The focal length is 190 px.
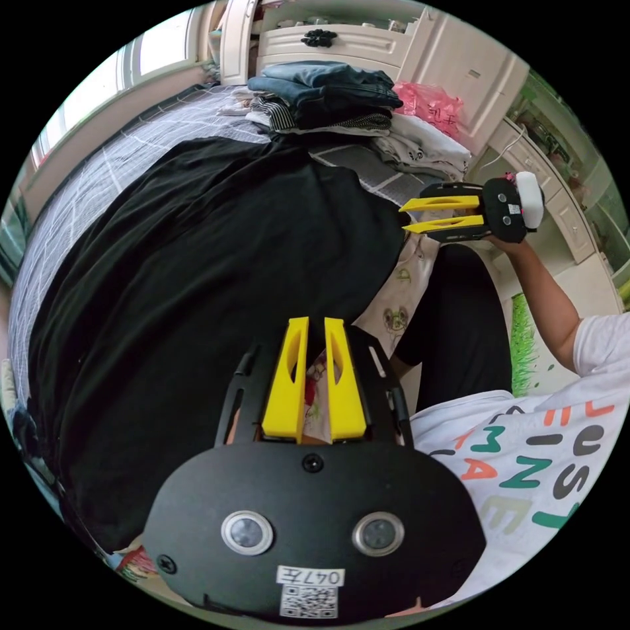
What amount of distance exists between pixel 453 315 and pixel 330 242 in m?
0.296

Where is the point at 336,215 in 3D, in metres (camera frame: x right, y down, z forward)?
(0.040, -0.184, 0.313)

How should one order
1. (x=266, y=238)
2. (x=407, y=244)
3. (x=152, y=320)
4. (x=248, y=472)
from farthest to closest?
(x=407, y=244), (x=266, y=238), (x=152, y=320), (x=248, y=472)

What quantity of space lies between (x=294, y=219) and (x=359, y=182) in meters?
0.205

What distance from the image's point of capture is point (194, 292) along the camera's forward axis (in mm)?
222

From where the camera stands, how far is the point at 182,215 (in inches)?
10.54

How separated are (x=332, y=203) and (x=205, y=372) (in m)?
0.351

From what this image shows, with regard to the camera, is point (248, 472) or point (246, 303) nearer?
point (248, 472)

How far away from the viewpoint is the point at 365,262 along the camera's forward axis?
0.287 m

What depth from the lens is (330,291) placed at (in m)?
0.256

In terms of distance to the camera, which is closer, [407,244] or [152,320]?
[152,320]

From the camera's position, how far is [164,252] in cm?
24.0

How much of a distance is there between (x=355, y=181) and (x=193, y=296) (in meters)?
0.399

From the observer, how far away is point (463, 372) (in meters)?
0.299

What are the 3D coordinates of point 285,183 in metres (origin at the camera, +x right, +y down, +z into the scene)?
(-0.060, -0.272, 0.327)

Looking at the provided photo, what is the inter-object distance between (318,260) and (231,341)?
0.166m

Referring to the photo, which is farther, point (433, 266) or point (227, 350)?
point (433, 266)

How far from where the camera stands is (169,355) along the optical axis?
0.608 ft

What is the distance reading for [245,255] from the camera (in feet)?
0.843

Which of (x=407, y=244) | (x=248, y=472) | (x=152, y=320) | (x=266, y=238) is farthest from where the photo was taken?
(x=407, y=244)

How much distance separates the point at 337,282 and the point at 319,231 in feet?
0.333

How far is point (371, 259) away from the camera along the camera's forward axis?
0.957 ft

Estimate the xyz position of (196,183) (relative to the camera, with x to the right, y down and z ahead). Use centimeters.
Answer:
(-26.3, -29.4, 30.1)
